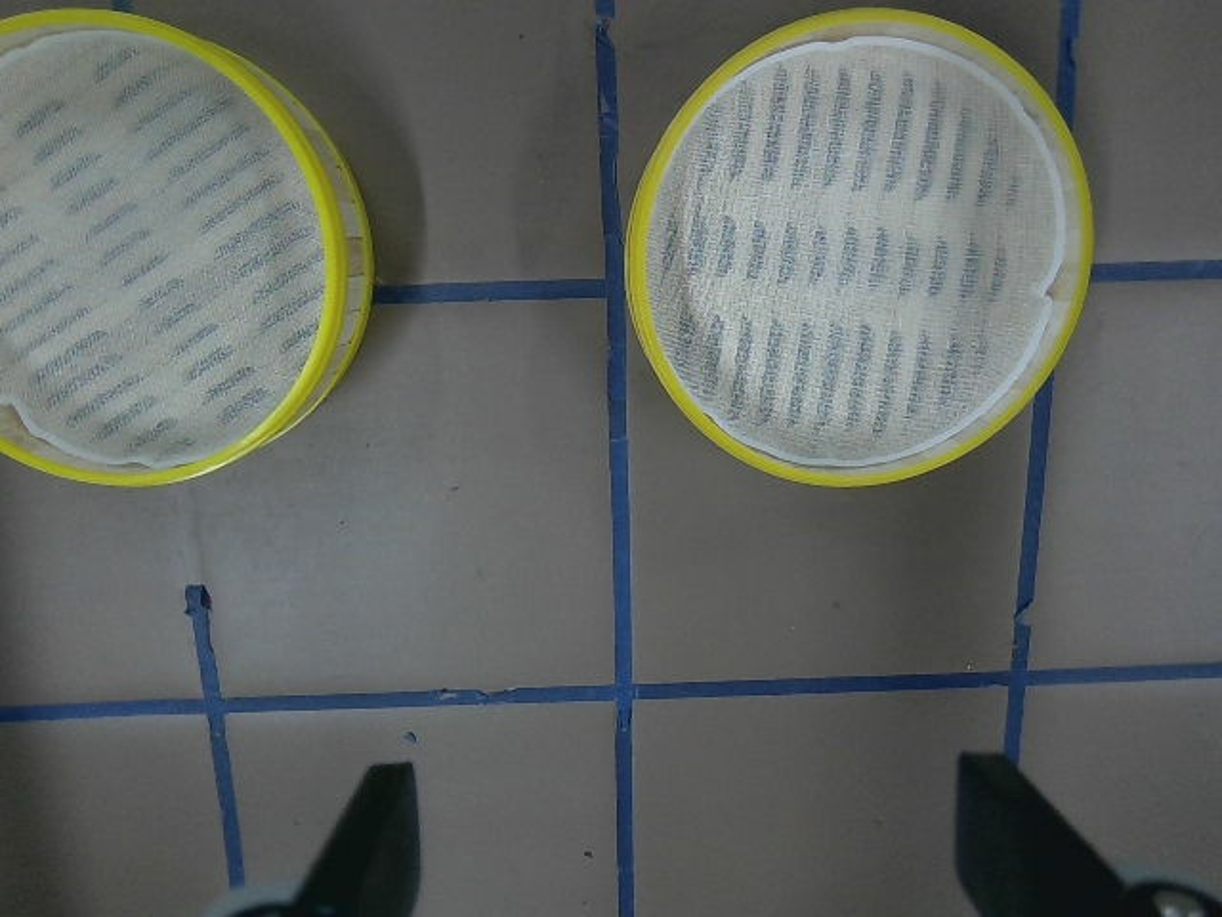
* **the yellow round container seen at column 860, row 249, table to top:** 48 mm
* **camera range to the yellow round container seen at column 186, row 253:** 434 mm
